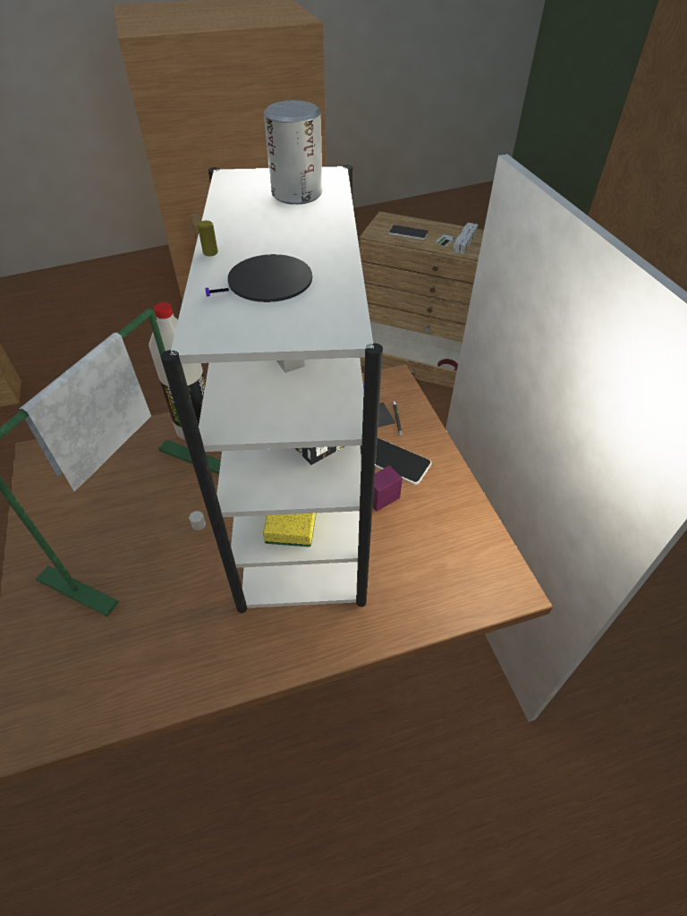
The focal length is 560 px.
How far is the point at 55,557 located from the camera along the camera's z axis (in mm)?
905

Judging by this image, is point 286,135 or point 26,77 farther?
point 26,77

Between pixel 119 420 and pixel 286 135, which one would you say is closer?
pixel 286 135

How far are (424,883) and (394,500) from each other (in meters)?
0.937

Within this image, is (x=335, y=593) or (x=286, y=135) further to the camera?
(x=335, y=593)

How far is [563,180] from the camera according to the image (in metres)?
3.518

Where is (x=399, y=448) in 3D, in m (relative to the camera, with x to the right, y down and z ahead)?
(0.120, -0.020, 1.212)

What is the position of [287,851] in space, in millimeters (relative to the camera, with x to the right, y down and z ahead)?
(-135, 950, 1363)

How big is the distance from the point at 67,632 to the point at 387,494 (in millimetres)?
609

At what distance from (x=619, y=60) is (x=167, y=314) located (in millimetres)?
3149

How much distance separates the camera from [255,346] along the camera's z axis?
57.7cm

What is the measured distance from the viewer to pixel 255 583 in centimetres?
99.2

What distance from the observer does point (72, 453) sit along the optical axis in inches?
33.88

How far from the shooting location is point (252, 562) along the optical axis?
86.8 centimetres

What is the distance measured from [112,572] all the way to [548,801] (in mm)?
1224

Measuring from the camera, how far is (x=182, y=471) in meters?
1.179

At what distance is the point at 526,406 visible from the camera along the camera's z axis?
1.207 meters
